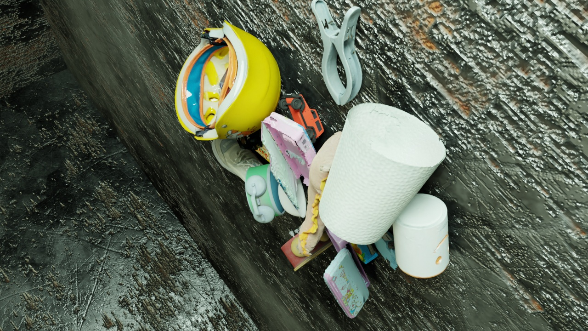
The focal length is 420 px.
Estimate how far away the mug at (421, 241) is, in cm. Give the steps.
Opposite edges: (418, 193), (423, 278)
True size ≈ 13.1 cm
Size in the image = √((423 - 418)² + (278 - 193)²) = 85 px
Distance = focal length · true size / size in the image = 420 · 13.1 / 85 = 64.7 cm
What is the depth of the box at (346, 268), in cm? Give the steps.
Opposite edges: (326, 231), (366, 301)
True size ≈ 16.7 cm
Size in the image = √((366 - 326)² + (301 - 231)²) = 81 px
Distance = focal length · true size / size in the image = 420 · 16.7 / 81 = 86.6 cm
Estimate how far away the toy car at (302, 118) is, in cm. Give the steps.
Opposite edges: (284, 94), (321, 134)
True size ≈ 10.0 cm
Size in the image = √((321 - 284)² + (134 - 94)²) = 54 px
Distance = focal length · true size / size in the image = 420 · 10.0 / 54 = 77.8 cm
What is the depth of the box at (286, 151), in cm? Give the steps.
Opposite edges: (271, 112), (307, 185)
True size ≈ 15.4 cm
Size in the image = √((307 - 271)² + (185 - 112)²) = 81 px
Distance = focal length · true size / size in the image = 420 · 15.4 / 81 = 79.9 cm
